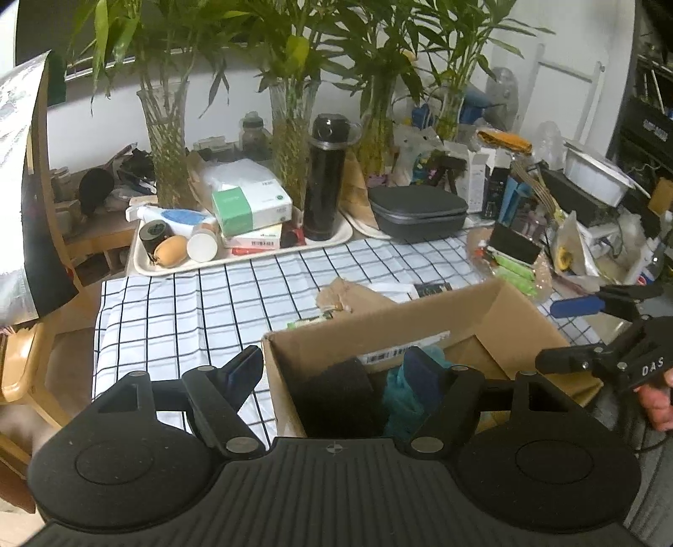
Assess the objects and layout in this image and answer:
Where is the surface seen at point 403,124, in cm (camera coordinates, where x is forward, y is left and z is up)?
(112.7, -27.8, 62.8)

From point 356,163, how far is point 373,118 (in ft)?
0.672

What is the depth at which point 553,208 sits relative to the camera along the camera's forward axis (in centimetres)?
58.6

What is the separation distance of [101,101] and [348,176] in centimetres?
94.3

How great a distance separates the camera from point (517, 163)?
63.8cm

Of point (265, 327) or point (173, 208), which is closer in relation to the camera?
point (265, 327)

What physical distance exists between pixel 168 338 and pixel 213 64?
53.7 centimetres

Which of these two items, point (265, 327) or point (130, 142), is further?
point (130, 142)

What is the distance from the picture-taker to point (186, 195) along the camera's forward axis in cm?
58.5

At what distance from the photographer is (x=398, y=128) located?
104.2cm

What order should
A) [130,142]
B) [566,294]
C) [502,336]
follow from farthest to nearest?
[130,142], [566,294], [502,336]

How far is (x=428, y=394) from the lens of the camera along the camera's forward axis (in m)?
0.111

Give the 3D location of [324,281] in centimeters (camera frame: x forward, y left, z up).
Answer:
(52.2, 1.6, -0.2)

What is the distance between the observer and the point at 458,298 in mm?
284

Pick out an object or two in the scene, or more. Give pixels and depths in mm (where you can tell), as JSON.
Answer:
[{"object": "teal mesh puff", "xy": [399, 391]}, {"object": "open cardboard box", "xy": [420, 319], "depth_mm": 279}]

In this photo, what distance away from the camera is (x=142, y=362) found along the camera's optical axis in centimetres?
35.3

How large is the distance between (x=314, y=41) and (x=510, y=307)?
591 mm

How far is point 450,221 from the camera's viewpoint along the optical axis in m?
0.615
